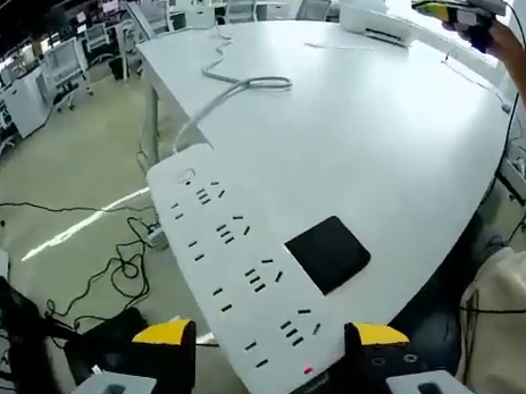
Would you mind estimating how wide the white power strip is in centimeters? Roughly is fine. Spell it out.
Seven centimetres.
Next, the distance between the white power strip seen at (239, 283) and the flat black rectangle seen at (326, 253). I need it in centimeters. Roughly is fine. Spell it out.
Seven centimetres.
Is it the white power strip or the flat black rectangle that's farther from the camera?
The flat black rectangle.
